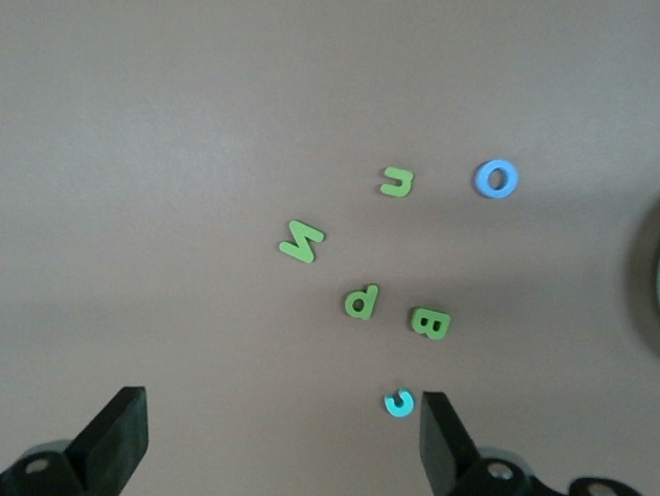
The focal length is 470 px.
Input: Tell me the distance between the surface at 375,133 and the surface at 471,378. Give it in millimetres. No need to be exact. Number only.
Output: 238
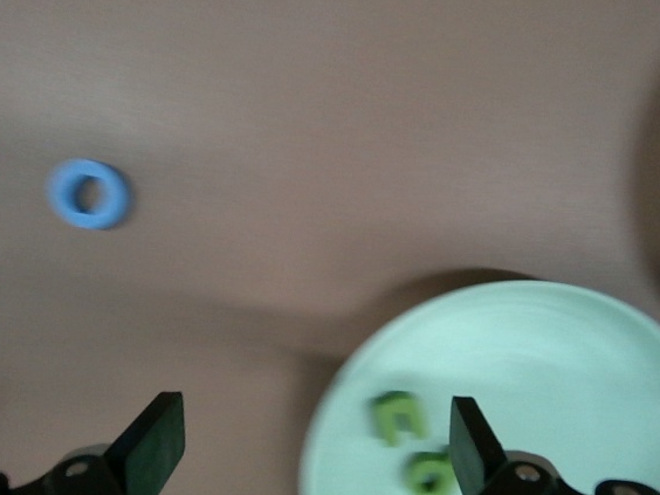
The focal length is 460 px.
Input: Tell me the distance between the surface at 351,212 and the surface at 345,336. Give it in millimetres. No need to be exact. Number only.
Output: 62
